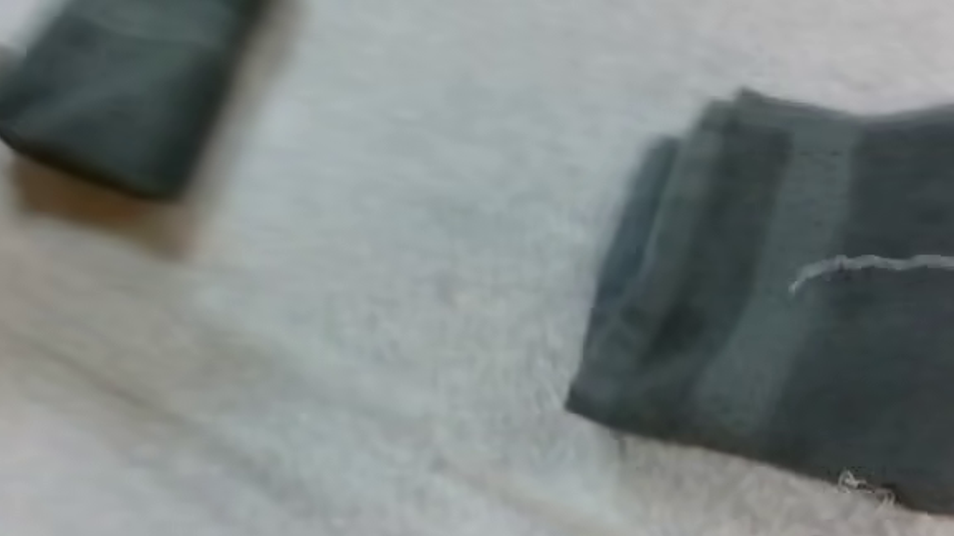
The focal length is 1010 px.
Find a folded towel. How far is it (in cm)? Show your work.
Position in the image: (789, 346)
Edges: (759, 460), (782, 100)
Apparent size = √((782 − 759)² + (460 − 100)²) = 361 px
Physical size ≈ 15.8 cm
Depth = focal length × physical size ÷ apparent size = 1010 × 15.8 ÷ 361 = 44.2 cm
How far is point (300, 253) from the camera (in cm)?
54.3
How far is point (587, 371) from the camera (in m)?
0.461
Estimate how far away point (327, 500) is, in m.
0.486
